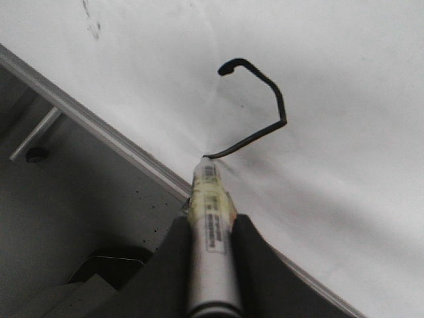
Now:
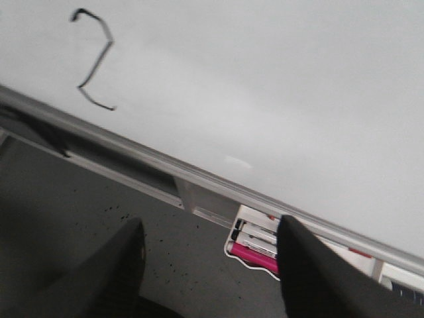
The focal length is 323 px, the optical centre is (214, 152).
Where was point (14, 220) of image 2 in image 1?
[72, 176]
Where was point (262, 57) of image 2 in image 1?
out of view
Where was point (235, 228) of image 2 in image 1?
out of view
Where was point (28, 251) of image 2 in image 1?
[81, 210]
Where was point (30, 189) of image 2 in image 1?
[91, 148]
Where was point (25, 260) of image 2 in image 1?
[78, 218]
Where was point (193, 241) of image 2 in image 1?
hidden
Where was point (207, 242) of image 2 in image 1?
hidden
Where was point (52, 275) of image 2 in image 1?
[101, 239]
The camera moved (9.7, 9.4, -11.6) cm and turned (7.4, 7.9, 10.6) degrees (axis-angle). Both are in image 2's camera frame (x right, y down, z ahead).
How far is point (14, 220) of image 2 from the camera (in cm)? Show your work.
Same point in image 1: (72, 176)
Lens distortion: small
Without the rotation = (72, 176) rotated by (-7.4, -7.9, -10.6) degrees = (23, 255)
Parallax in y = 255 − 220 = 35 px
Pixels from centre = 255 − 152 = 103 px
Depth = (focal length × move down − pixels from centre × move ahead) ÷ parallax = (323 × 9.4 − 103 × (-11.6)) ÷ 35 = (3036.2 − (-1194.8)) ÷ 35 = 4231 ÷ 35 = 120.9 cm
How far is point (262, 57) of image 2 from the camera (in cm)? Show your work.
Same point in image 1: out of view, so can't triangulate
Estimated depth ≈ 23.5 cm
